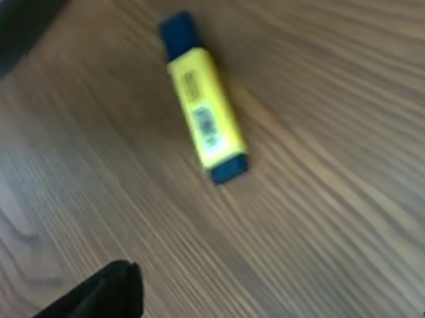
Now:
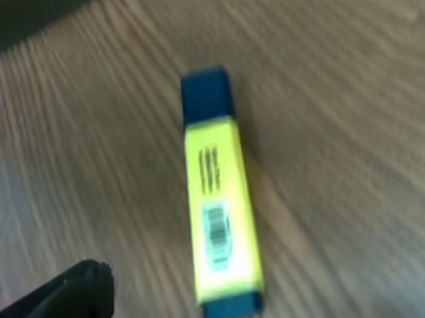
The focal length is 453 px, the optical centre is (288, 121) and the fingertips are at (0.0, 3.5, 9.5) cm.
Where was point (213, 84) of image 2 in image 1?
[181, 25]
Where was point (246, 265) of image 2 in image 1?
[230, 139]
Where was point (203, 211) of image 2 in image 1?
[192, 112]
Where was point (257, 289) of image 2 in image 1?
[242, 152]
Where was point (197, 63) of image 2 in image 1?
[167, 10]
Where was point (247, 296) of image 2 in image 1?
[237, 158]
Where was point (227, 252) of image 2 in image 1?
[215, 133]
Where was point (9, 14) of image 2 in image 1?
[24, 18]
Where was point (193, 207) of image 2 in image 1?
[187, 113]
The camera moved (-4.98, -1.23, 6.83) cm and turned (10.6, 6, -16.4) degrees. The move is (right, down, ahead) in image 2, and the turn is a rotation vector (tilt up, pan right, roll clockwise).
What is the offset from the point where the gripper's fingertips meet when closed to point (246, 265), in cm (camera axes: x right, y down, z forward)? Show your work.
Same point in image 1: (230, 139)
Lens distortion: small
With the camera's turn undone = (230, 139) rotated by (-10.6, -6, 16.4) degrees = (165, 200)
Disparity in x = 165 − 246 = -81 px
Pixels from centre = 165 − 288 = -123 px
Depth = (focal length × move right − pixels from centre × move ahead) / disparity = (453 × (-4.98) − (-123) × 6.83) / (-81) = (-2255.94 − (-840.09)) / (-81) = -1415.85 / (-81) = 17.5 cm
Right of the camera = (x − centre x) × depth / focal length = (246 − 288) × 17.5 / 453 = -1.6 cm
Down from the camera = (y − centre y) × depth / focal length = (265 − 121) × 17.5 / 453 = 5.6 cm
Offset = (right, down, depth) − fingertips = (-1.6, 5.6, 17.5) − (0.0, 3.5, 9.5) = (-1.6, 2.1, 8.0) cm
Between the fingers? no
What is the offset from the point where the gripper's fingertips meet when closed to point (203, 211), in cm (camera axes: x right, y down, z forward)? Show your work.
Same point in image 1: (192, 112)
Lens distortion: small
With the camera's turn undone = (192, 112) rotated by (-10.6, -6, 16.4) degrees = (135, 161)
Disparity in x = 135 − 203 = -68 px
Pixels from centre = 135 − 288 = -153 px
Depth = (focal length × move right − pixels from centre × move ahead) / disparity = (453 × (-4.98) − (-153) × 6.83) / (-68) = (-2255.94 − (-1044.99)) / (-68) = -1210.95 / (-68) = 17.8 cm
Right of the camera = (x − centre x) × depth / focal length = (203 − 288) × 17.8 / 453 = -3.3 cm
Down from the camera = (y − centre y) × depth / focal length = (211 − 121) × 17.8 / 453 = 3.5 cm
Offset = (right, down, depth) − fingertips = (-3.3, 3.5, 17.8) − (0.0, 3.5, 9.5) = (-3.3, 0.0, 8.3) cm
Between the fingers? no
